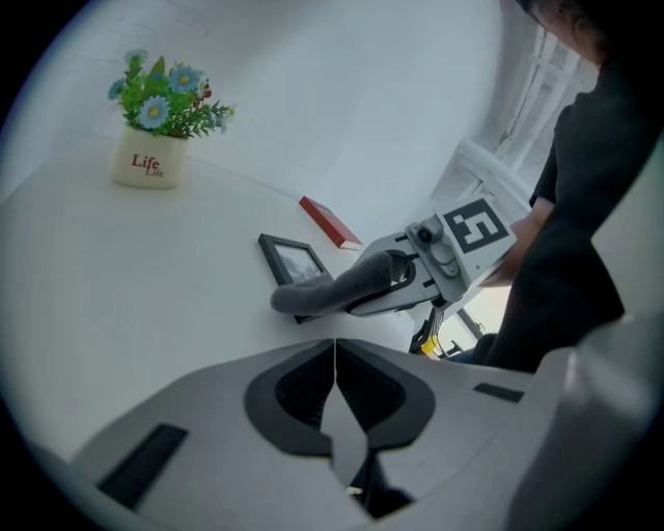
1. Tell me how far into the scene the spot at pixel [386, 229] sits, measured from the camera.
1.427 m
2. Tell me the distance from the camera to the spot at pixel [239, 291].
0.149 m
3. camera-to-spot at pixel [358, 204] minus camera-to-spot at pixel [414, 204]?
-0.558 m
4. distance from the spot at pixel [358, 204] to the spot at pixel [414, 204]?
0.915 m
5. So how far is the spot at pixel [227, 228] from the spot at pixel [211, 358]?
0.179 m
